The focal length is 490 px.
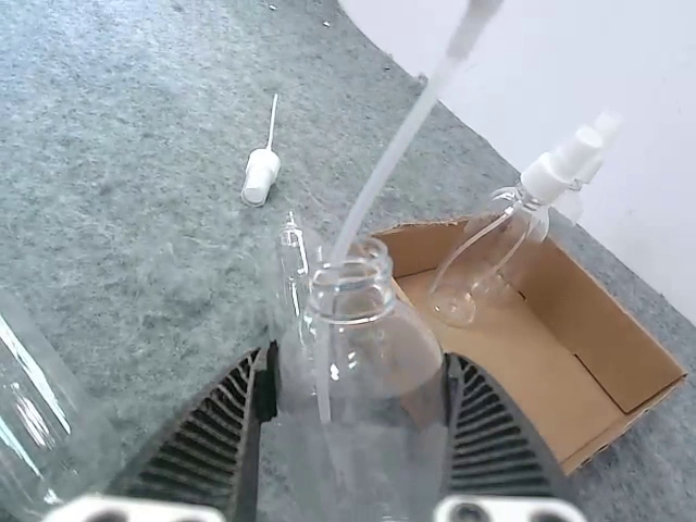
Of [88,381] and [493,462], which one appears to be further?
[88,381]

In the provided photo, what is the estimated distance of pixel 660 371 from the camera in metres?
0.301

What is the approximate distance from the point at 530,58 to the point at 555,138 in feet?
0.270

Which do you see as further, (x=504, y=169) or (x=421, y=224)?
(x=504, y=169)

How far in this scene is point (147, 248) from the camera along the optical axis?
288 mm

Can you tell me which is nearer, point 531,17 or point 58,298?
point 58,298

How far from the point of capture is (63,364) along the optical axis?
22.7 centimetres

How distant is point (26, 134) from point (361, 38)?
1.373 feet

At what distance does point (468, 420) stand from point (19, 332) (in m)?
0.225

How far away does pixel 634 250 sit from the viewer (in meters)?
0.457

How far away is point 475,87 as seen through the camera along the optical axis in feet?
1.752

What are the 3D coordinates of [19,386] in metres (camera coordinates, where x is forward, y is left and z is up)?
(0.214, 0.149, -0.055)

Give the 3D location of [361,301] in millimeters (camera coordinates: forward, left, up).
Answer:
(115, -1, -9)

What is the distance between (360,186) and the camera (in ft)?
1.322

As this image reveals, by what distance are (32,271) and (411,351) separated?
0.226 metres

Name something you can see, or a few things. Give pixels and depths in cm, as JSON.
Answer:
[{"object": "uncapped bottle", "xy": [364, 359], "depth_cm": 11.5}]

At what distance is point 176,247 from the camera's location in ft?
0.971

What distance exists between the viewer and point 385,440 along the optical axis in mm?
120
